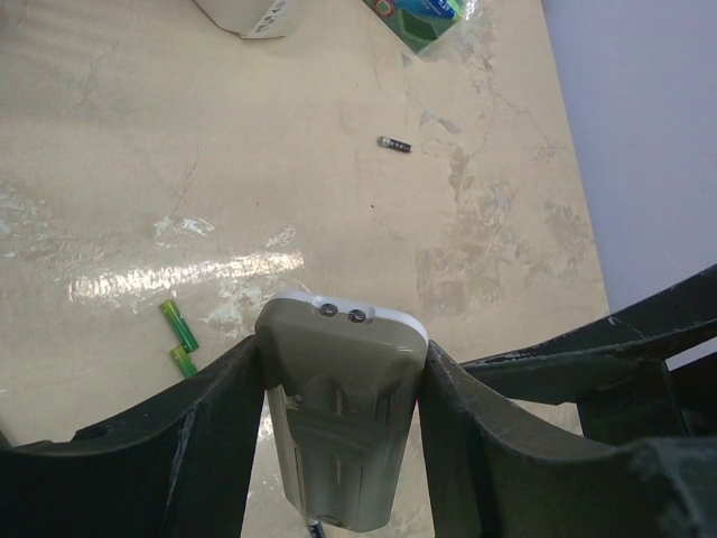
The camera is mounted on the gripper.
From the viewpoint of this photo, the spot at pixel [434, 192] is 511 mm away.
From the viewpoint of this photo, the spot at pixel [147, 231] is 333 mm away.
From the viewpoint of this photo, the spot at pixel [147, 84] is 347 mm away.
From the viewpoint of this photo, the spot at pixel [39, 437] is 281 mm away.
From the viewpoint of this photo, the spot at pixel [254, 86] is 401 mm away.
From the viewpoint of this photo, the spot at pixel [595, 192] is 725 mm away.
